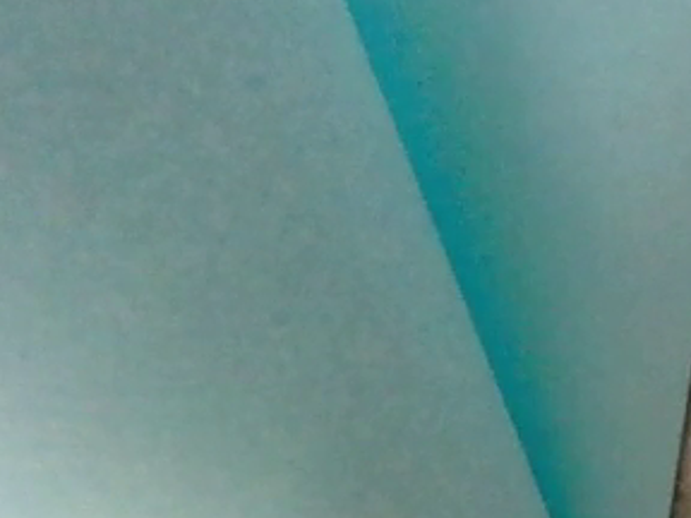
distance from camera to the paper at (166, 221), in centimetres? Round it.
I'd say 6 centimetres.
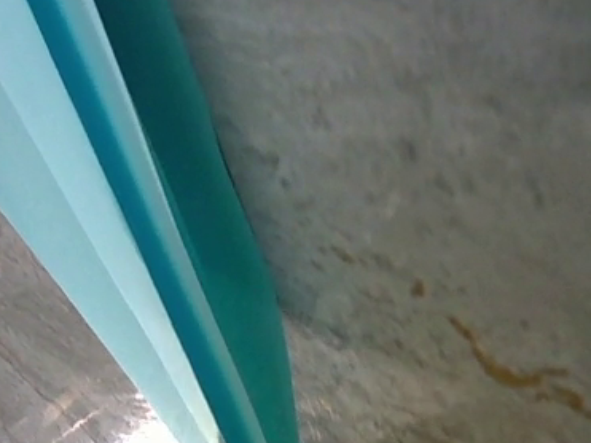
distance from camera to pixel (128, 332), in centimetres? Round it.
I'd say 11 centimetres.
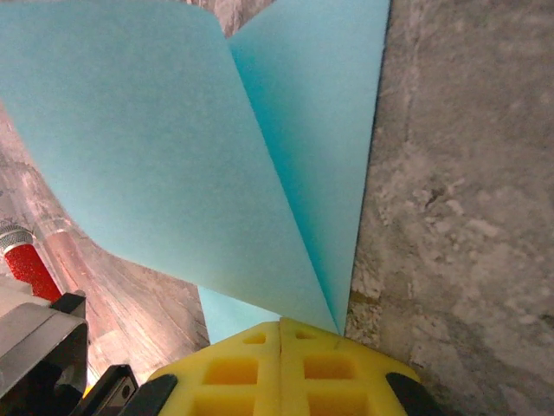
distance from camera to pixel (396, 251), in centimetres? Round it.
I'd say 6 centimetres.
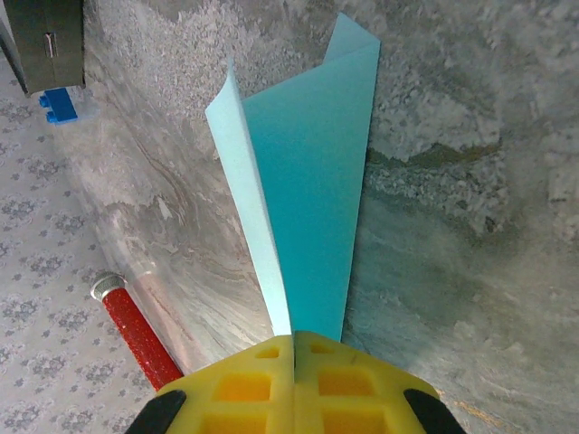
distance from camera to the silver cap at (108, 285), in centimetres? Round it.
I'd say 56 centimetres.
